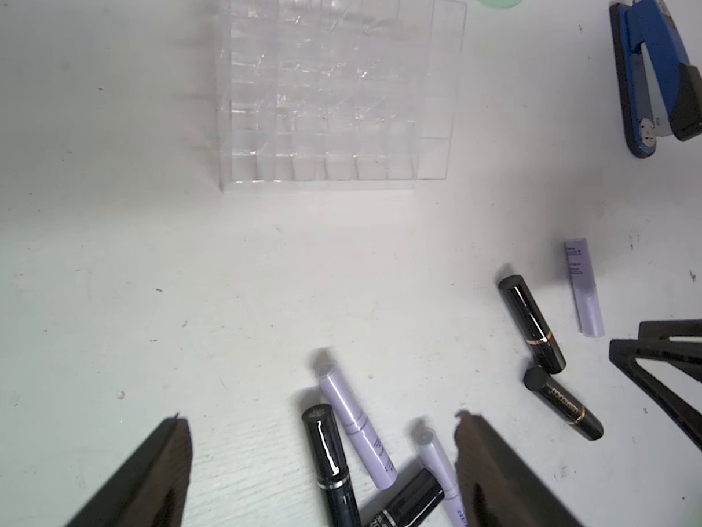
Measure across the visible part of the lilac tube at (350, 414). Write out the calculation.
Physical size ≈ 8.4 cm
Edge pixels: (323, 367), (390, 485)
Size in pixels = √((390 − 323)² + (485 − 367)²) = 136 px
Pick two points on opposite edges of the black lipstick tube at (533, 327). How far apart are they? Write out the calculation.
Physical size ≈ 8.3 cm
Edge pixels: (507, 276), (557, 373)
Size in pixels = √((557 − 507)² + (373 − 276)²) = 109 px
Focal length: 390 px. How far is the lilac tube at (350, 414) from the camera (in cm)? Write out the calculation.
Depth = focal length × physical size / size in pixels = 390 × 8.4 / 136 = 24.1 cm
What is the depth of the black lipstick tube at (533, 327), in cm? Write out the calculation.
Depth = focal length × physical size / size in pixels = 390 × 8.3 / 109 = 29.7 cm
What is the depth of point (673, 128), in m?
0.38
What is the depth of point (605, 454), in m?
0.35
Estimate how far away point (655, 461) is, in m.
0.37
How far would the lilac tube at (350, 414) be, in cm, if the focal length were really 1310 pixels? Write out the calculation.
Depth = focal length × physical size / size in pixels = 1310 × 8.4 / 136 = 80.9 cm
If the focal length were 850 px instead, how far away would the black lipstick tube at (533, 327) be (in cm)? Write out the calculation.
Depth = focal length × physical size / size in pixels = 850 × 8.3 / 109 = 64.7 cm
